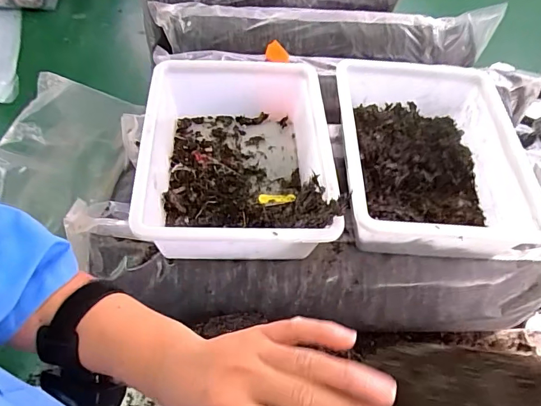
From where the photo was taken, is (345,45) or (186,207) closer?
(186,207)

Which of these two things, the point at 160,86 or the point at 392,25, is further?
the point at 392,25

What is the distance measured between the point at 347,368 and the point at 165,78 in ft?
2.058

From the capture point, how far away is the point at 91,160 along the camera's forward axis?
49.08 inches

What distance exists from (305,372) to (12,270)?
23.0cm

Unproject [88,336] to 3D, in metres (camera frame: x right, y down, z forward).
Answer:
(-0.133, 0.098, 0.316)

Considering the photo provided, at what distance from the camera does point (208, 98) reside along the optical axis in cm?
77.6

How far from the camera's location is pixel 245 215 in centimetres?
68.4

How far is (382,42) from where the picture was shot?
101.5 centimetres

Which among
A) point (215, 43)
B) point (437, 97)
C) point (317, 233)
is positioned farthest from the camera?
point (215, 43)

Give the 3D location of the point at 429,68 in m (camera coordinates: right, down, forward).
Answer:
(0.284, -0.240, 0.791)

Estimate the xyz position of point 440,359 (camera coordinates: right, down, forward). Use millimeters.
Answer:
(94, 87, 245)

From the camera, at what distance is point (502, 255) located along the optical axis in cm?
69.5

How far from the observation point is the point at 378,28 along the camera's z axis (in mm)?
1031

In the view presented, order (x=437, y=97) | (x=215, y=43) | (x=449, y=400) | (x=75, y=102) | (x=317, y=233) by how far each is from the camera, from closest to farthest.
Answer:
1. (x=449, y=400)
2. (x=317, y=233)
3. (x=437, y=97)
4. (x=215, y=43)
5. (x=75, y=102)

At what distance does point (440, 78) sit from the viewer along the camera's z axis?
79.5 centimetres

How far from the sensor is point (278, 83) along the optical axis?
0.761 m

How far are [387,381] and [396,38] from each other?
946 mm

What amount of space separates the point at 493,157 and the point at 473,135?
0.066m

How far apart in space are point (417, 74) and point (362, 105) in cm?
10.9

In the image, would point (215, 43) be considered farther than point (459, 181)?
Yes

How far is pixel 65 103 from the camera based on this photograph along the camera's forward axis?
46.63 inches

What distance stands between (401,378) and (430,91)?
67.6cm
